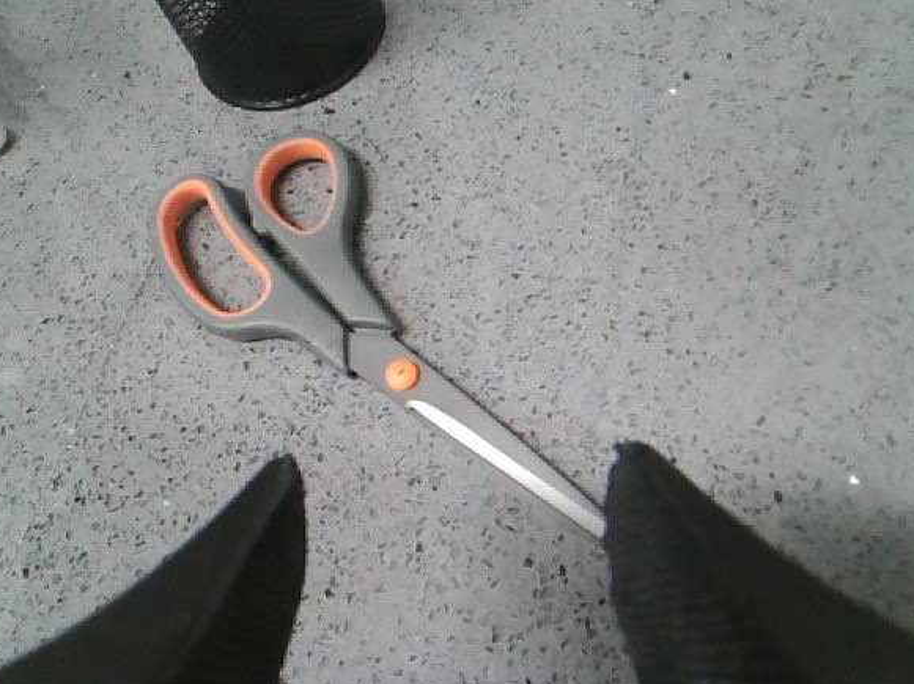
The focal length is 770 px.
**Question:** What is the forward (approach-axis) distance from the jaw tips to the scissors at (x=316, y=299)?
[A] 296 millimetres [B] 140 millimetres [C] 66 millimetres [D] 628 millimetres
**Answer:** [B] 140 millimetres

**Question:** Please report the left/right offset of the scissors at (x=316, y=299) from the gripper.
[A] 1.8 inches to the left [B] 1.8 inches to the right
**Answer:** [A] 1.8 inches to the left

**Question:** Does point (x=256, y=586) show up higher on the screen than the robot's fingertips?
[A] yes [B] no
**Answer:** [B] no

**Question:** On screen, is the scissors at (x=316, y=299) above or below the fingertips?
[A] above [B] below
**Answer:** [A] above

